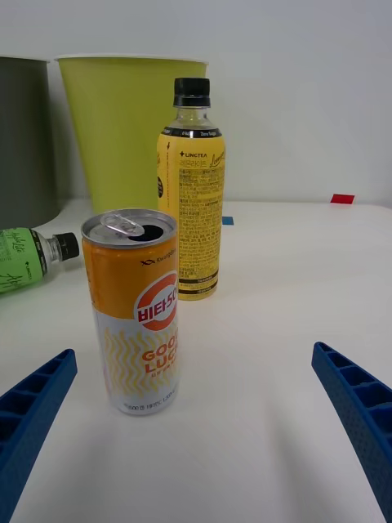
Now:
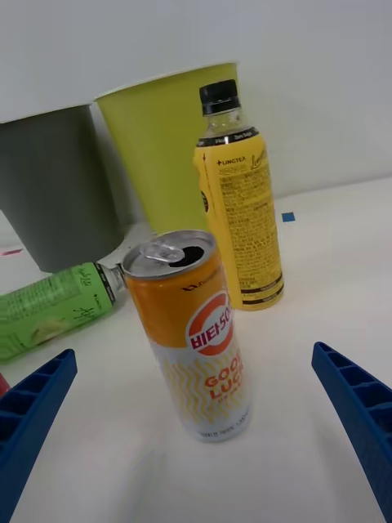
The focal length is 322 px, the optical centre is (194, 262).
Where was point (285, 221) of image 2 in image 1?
[224, 223]
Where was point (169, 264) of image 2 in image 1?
[129, 237]
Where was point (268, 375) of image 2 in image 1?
[195, 359]
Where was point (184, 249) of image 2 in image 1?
[144, 226]
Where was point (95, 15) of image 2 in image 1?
out of view
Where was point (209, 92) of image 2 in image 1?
[184, 85]
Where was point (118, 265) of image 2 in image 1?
[57, 235]
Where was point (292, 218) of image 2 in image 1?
[231, 222]
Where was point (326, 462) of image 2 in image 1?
[238, 436]
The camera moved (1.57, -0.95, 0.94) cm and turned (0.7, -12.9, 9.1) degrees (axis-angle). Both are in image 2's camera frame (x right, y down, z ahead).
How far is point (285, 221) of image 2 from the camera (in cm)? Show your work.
Same point in image 1: (224, 223)
Lens distortion: small
Without the rotation = (224, 223) rotated by (-0.7, 12.9, -9.1) degrees = (293, 215)
Disparity in x = 293 − 285 = 8 px, too small to triangulate
Depth by eye ≈ 50.0 cm
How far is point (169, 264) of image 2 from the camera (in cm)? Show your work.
Same point in image 1: (129, 237)
Lens distortion: small
Without the rotation = (129, 237) rotated by (-0.7, 12.9, -9.1) degrees = (199, 246)
Disparity in x = 199 − 169 = 30 px
Pixels from centre = 199 − 194 = 5 px
Depth = (focal length × move right − pixels from centre × move ahead) ÷ disparity = (322 × 1.57 − 5 × 0.94) ÷ 30 = (505.54 − 4.7) ÷ 30 = 500.84 ÷ 30 = 16.7 cm
